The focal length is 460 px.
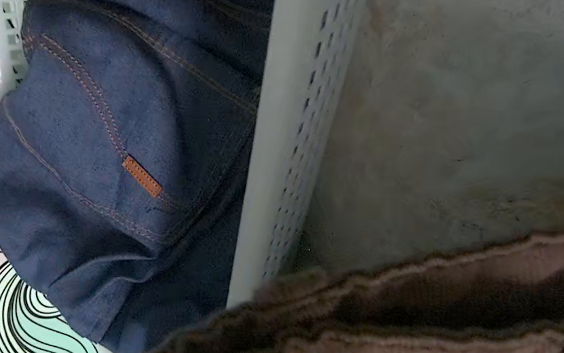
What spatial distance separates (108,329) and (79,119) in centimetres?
14.2

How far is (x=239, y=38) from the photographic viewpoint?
0.262 metres

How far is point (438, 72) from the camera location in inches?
8.88

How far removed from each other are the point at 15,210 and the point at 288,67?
0.259 metres

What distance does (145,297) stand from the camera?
297 mm

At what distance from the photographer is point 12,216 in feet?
0.989

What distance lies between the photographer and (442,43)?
22.0 cm

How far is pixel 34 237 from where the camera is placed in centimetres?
30.4

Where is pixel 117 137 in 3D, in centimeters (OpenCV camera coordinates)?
(-10.0, -2.2, 26.5)

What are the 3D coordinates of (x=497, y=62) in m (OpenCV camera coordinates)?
(0.082, -0.042, 0.210)

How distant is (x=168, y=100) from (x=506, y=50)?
6.23 inches

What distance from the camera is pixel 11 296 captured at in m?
0.415

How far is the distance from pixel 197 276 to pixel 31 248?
126 mm

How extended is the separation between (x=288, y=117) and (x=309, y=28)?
2.6cm

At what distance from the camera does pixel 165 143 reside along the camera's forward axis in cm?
26.5

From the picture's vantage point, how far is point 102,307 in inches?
11.91

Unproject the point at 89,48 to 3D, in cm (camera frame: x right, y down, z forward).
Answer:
(-10.7, -6.7, 24.2)

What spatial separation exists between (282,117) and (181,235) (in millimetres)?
175
